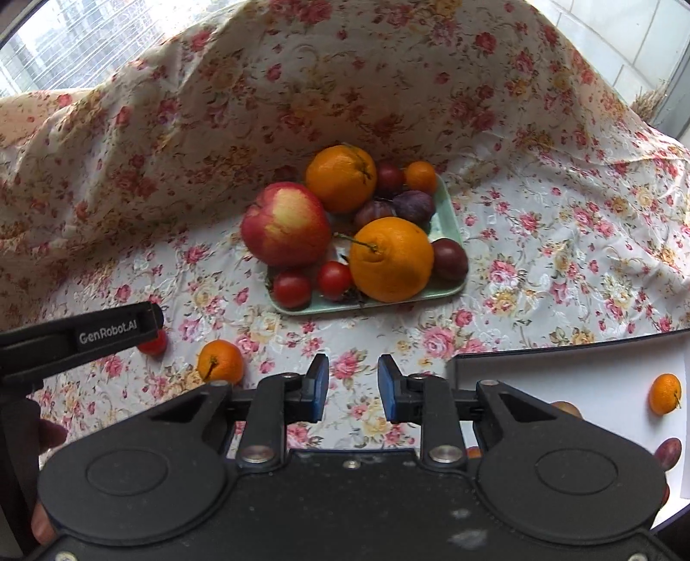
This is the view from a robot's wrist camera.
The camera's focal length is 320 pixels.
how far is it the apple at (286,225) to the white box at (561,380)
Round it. 10 inches
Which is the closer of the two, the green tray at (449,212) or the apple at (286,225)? the apple
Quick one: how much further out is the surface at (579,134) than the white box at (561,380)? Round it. 3 inches
